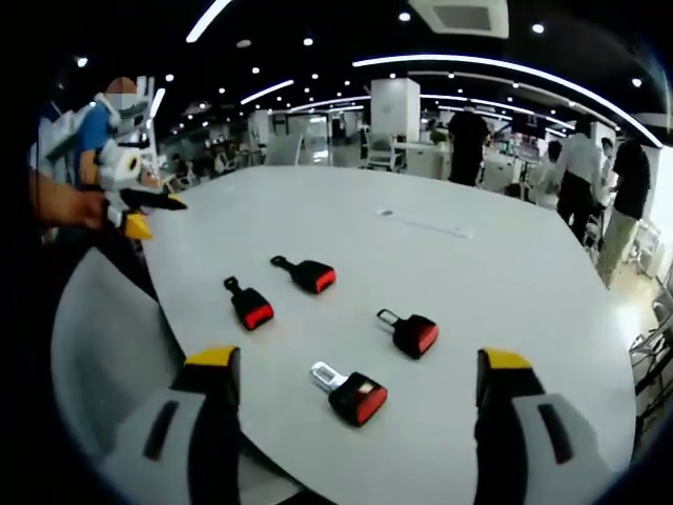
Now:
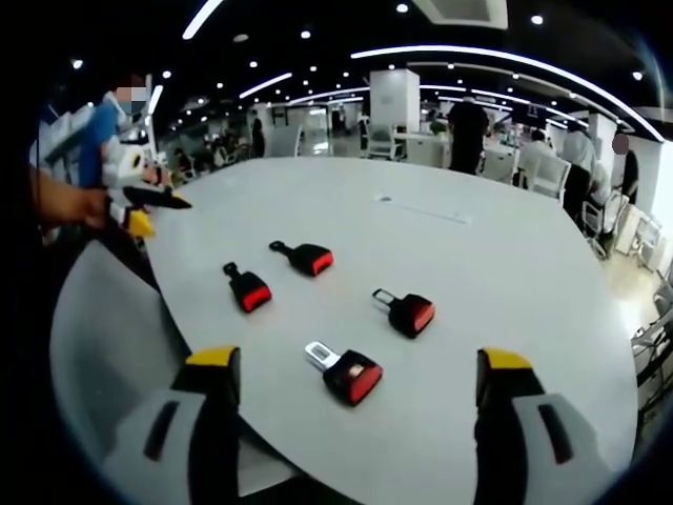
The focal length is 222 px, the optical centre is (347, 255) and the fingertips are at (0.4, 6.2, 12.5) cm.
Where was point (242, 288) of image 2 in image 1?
[244, 305]
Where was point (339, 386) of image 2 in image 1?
[345, 405]
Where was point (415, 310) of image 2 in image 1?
[420, 331]
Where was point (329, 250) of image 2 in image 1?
[332, 268]
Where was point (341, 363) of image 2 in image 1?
[347, 384]
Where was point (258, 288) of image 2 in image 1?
[260, 306]
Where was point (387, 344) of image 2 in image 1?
[391, 365]
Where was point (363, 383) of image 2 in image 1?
[368, 404]
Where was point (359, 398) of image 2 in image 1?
[364, 419]
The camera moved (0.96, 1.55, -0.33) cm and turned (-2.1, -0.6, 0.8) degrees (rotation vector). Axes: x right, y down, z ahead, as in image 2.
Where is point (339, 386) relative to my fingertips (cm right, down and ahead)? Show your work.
Same point in image 1: (345, 405)
Lens distortion: too large to triangulate
Estimated depth ≈ 18.7 cm
Right of the camera ≈ -0.8 cm
Down from the camera ≈ 12.6 cm
Offset = (right, down, depth) - fingertips = (-0.8, 12.6, 18.7) - (0.4, 6.2, 12.5) = (-1.2, 6.4, 6.2) cm
Between the fingers? no
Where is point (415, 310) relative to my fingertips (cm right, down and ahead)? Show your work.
Same point in image 1: (420, 331)
Lens distortion: too large to triangulate
Estimated depth ≈ 25.7 cm
Right of the camera ≈ 8.3 cm
Down from the camera ≈ 6.8 cm
Offset = (right, down, depth) - fingertips = (8.3, 6.8, 25.7) - (0.4, 6.2, 12.5) = (7.9, 0.6, 13.2) cm
Between the fingers? no
